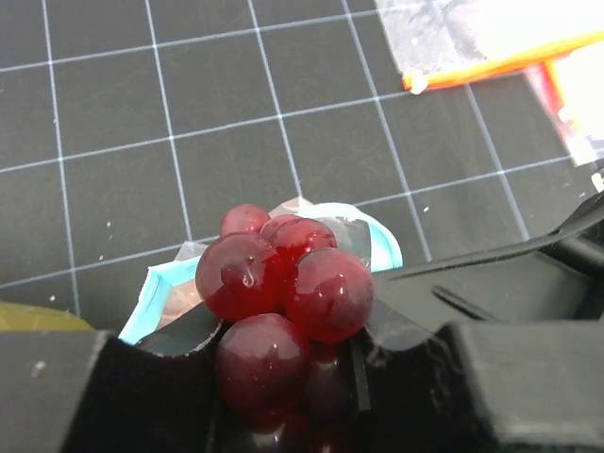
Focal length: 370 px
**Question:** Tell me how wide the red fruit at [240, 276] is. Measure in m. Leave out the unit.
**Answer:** 0.020

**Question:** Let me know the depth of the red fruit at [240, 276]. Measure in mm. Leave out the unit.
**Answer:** 79

